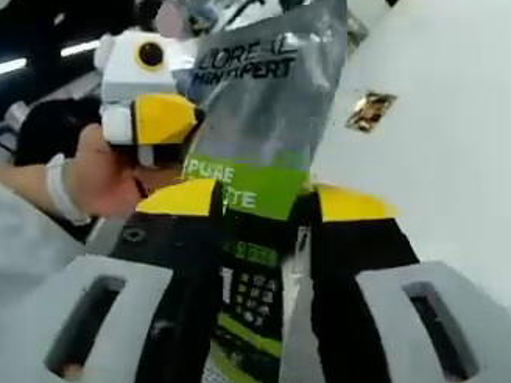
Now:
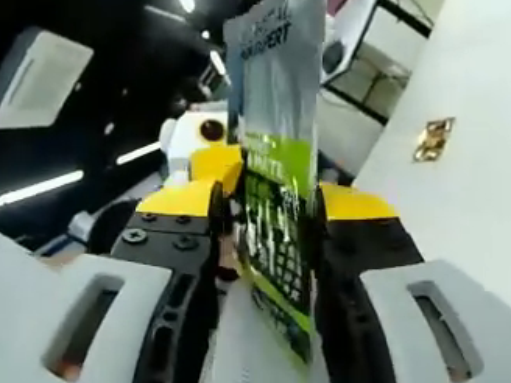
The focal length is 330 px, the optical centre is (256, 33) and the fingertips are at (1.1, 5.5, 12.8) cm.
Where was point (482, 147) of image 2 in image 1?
[419, 130]
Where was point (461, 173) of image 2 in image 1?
[394, 148]
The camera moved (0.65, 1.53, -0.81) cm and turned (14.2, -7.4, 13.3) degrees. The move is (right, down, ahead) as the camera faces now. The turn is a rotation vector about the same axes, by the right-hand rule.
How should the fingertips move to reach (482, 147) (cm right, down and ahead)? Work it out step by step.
Match in image 1: (419, 130)
Lens distortion: too large to triangulate
Depth: about 26.4 cm
Right of the camera: about 22.9 cm
Down from the camera: about 11.5 cm
From the fingertips = (right, down, depth) - fingertips = (22.9, 11.5, 26.4) - (1.1, 5.5, 12.8) = (21.8, 6.0, 13.6) cm
If I closed now, would that point be between the fingertips? no
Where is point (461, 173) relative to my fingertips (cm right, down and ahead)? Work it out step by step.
Match in image 1: (394, 148)
Lens distortion: too large to triangulate
Depth: about 27.0 cm
Right of the camera: about 21.1 cm
Down from the camera: about 14.4 cm
From the fingertips = (right, down, depth) - fingertips = (21.1, 14.4, 27.0) - (1.1, 5.5, 12.8) = (20.0, 8.9, 14.2) cm
If I closed now, would that point be between the fingertips? no
